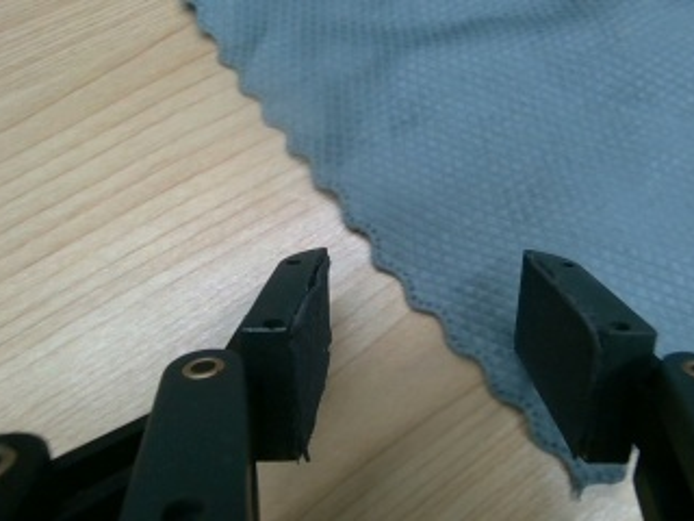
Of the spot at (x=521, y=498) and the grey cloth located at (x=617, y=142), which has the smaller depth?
spot at (x=521, y=498)
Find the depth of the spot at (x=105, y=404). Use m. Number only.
0.108
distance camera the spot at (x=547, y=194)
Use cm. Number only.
12.2
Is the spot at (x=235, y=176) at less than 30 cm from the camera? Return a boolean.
true
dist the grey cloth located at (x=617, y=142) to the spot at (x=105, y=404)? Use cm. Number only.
14.6
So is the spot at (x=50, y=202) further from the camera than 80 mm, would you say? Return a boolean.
true
